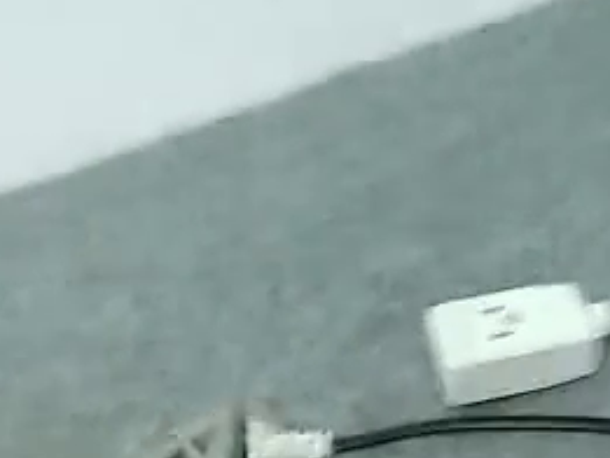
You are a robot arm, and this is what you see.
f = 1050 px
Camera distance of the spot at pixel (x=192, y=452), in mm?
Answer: 112 mm, roughly.
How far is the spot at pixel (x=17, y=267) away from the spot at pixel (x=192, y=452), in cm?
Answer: 35.2 cm or so.
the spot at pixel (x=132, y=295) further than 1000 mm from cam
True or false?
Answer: false
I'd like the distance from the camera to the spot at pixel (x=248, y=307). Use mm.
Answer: About 394 mm from the camera.
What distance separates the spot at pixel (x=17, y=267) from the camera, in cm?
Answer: Looks like 44.8 cm.
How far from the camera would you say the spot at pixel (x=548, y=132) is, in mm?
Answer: I'd estimate 431 mm.
